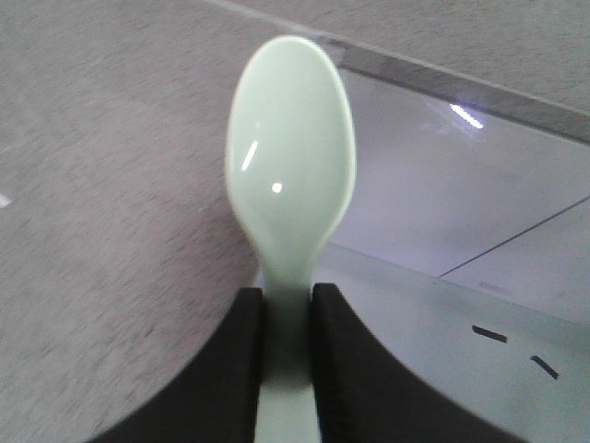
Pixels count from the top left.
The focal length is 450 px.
pixel (244, 357) camera range:
82 millimetres.
depth to pixel (272, 390):
110 millimetres.
direct distance the mint-green spoon at (289, 158)–pixel (541, 69):
509 millimetres.
pixel (244, 190) camera depth:
122 millimetres.
depth of the mint-green spoon at (289, 158):
123 millimetres.
distance from camera to pixel (541, 69):
519 millimetres.
pixel (122, 330) camera depth:
359 millimetres.
